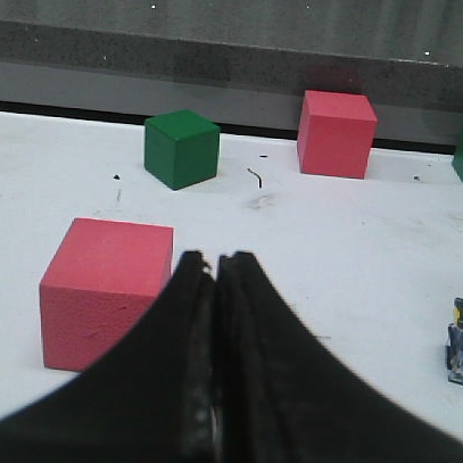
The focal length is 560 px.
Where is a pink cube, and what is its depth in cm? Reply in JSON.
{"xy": [338, 122], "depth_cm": 49.3}
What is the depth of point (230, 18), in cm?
61.9
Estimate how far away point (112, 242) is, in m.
0.309
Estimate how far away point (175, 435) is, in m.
0.058
